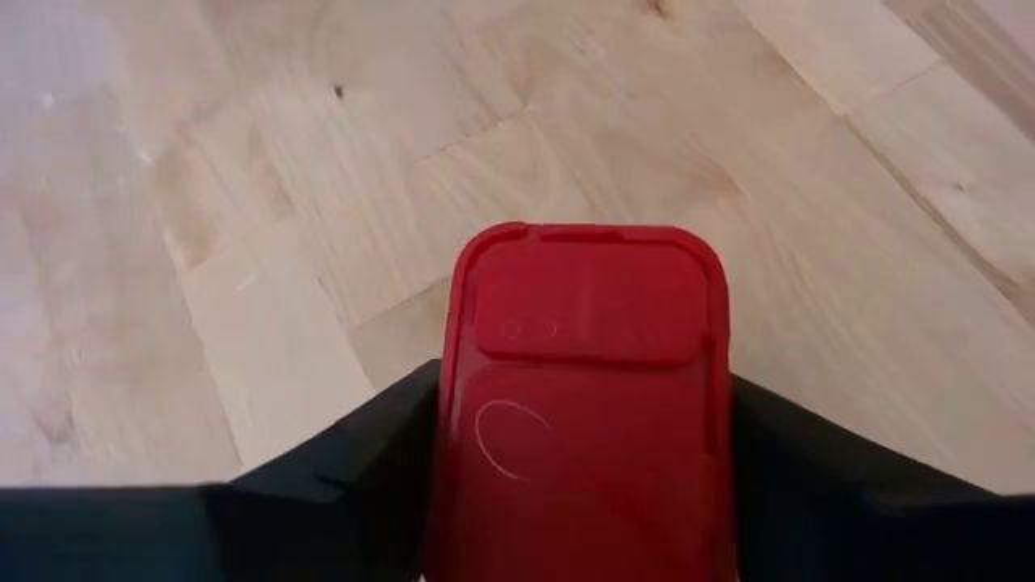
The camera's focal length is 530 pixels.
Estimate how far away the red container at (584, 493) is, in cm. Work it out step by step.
Actual size ≈ 4.5 cm
Edges: (440, 402), (728, 402)
Size in pixels = 728 - 440 = 288 px
Distance = focal length × actual size / size in pixels = 530 × 4.5 / 288 = 8.3 cm
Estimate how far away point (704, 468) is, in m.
0.079
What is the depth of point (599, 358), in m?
0.083
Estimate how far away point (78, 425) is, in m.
0.172
